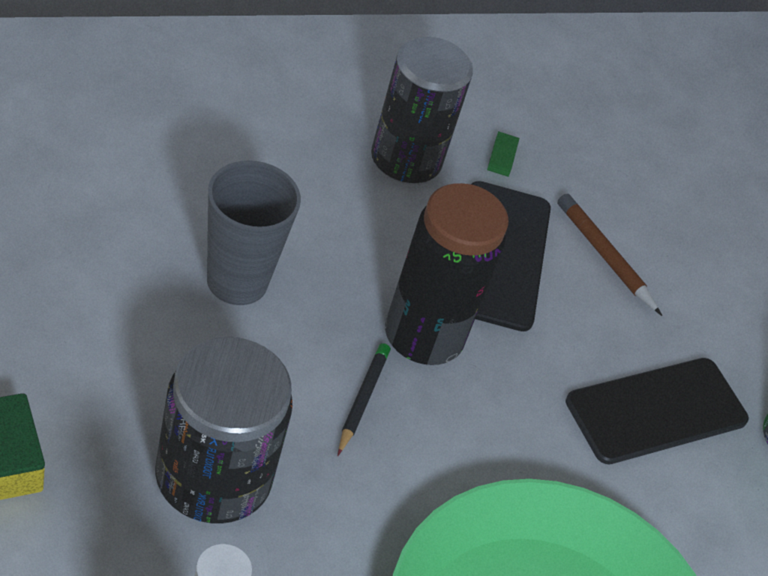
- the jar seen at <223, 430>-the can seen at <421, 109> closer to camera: jar
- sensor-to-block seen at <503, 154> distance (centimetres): 140.8
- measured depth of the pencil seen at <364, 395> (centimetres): 120.6
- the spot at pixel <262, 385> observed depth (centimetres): 105.6
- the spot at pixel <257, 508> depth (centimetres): 112.5
